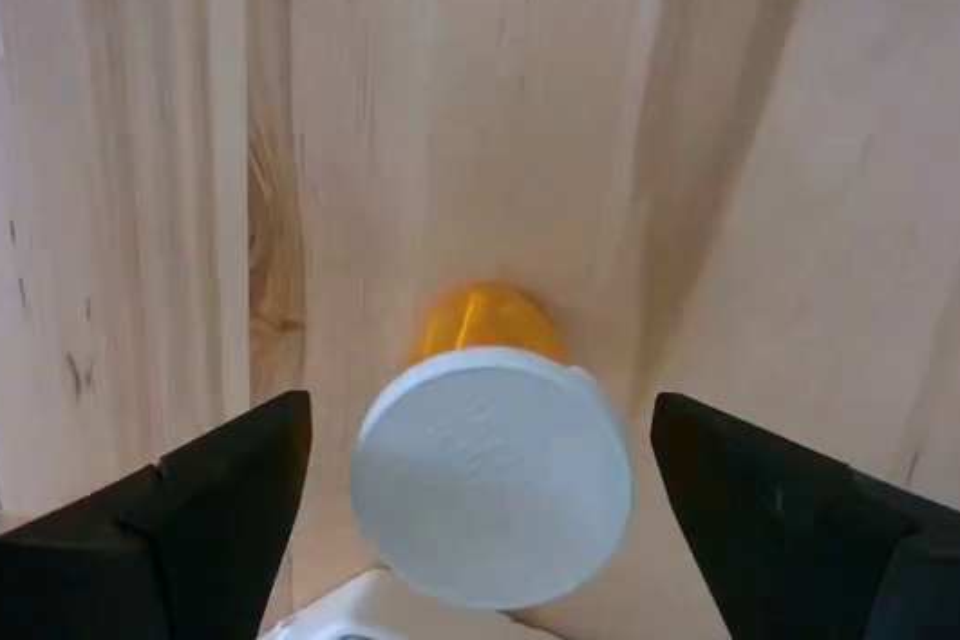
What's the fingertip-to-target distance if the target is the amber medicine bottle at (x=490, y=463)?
0.8 in.
